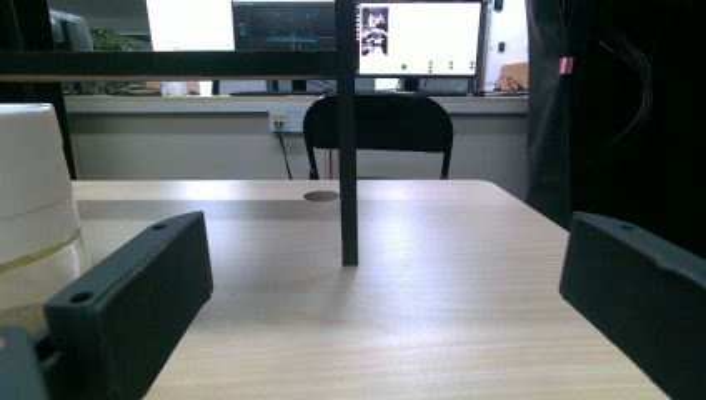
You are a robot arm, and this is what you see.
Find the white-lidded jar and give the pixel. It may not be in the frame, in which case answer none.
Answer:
(29,200)
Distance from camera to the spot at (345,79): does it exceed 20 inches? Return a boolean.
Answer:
false
